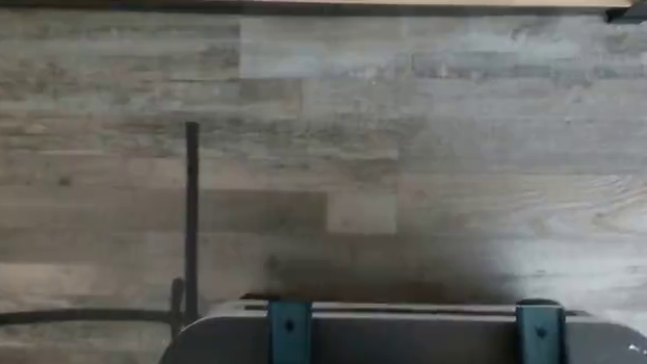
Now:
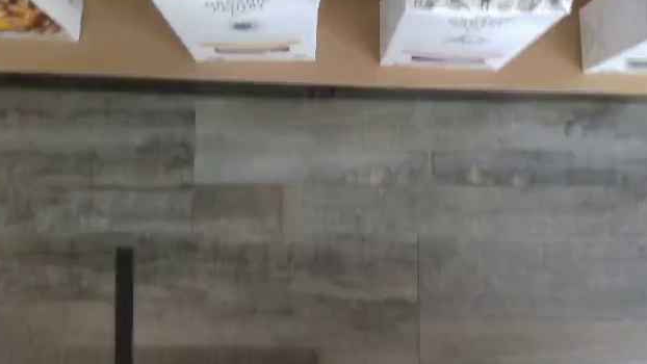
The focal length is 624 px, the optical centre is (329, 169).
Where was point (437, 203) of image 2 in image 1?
[414, 91]
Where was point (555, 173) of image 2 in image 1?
[503, 68]
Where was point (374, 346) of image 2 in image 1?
[367, 192]
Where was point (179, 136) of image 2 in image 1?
[229, 45]
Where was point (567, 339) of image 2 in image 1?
[507, 188]
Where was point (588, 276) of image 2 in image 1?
[524, 143]
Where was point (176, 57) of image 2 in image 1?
out of view
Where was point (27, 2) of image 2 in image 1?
out of view
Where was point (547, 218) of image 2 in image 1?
[495, 102]
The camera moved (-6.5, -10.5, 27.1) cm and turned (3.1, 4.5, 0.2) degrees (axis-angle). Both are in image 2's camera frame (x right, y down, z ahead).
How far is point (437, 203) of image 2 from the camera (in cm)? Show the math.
In image 1: (414, 91)
Lens distortion: small
With the camera's turn undone = (414, 91) rotated by (-3.1, -4.5, -0.2) degrees = (364, 125)
Parallax in y = 125 - 203 = -78 px
Pixels from centre = 125 - 169 = -44 px
Depth = (focal length × move down - pixels from centre × move ahead) / parallax = (624 × (-10.5) - (-44) × 27.1) / (-78) = (-6552 - (-1192.4)) / (-78) = -5359.6 / (-78) = 68.7 cm
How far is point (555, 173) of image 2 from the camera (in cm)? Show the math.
In image 1: (503, 68)
Lens distortion: small
With the camera's turn undone = (503, 68) rotated by (-3.1, -4.5, -0.2) degrees = (450, 103)
Parallax in x = 450 - 555 = -105 px
Pixels from centre = 450 - 329 = 121 px
Depth = (focal length × move right - pixels from centre × move ahead) / parallax = (624 × (-6.5) - 121 × 27.1) / (-105) = (-4056 - 3279.1) / (-105) = -7335.1 / (-105) = 69.9 cm
